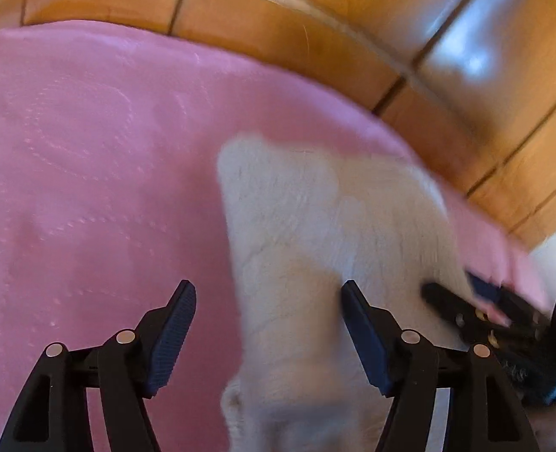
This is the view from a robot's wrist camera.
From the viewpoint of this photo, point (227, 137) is 246mm away.
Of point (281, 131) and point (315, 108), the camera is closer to point (281, 131).
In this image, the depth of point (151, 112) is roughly 218mm.
